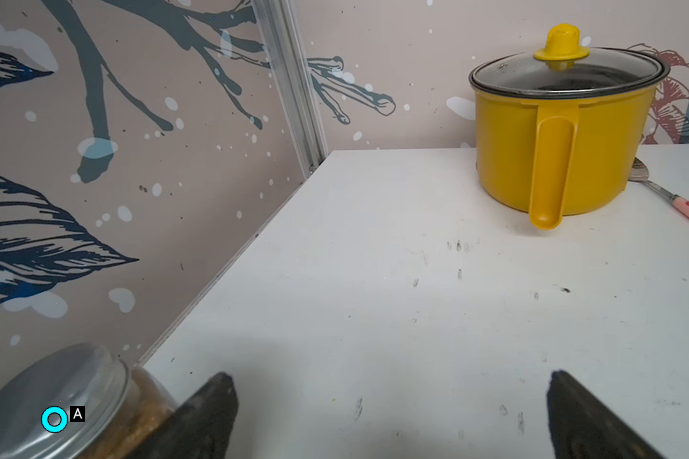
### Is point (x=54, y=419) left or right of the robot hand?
Left

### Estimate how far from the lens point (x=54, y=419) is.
11.1 centimeters

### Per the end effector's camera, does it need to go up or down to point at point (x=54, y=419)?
Down

